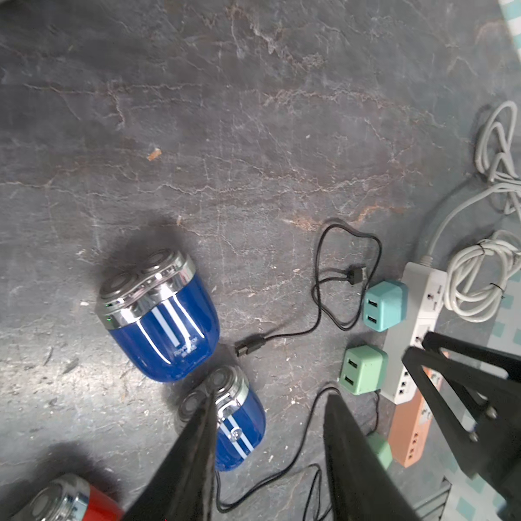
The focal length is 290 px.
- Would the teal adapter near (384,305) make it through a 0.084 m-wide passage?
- yep
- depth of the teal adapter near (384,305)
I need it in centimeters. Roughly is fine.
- approx. 30 cm
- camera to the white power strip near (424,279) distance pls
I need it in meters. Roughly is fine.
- approx. 0.34 m
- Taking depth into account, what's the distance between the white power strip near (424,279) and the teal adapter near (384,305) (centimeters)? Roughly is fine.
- approx. 7 cm
